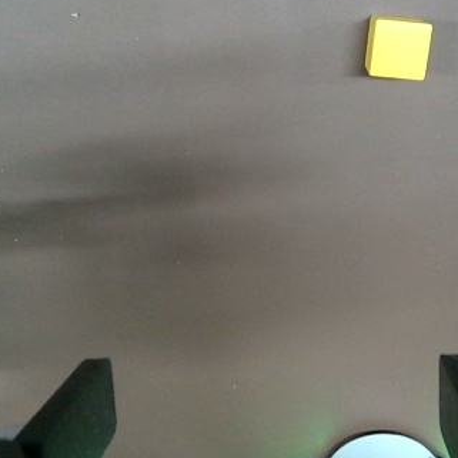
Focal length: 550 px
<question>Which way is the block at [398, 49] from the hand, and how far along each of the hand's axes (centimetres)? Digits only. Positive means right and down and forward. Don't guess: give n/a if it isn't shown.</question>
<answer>(8.8, -12.1, 33.1)</answer>
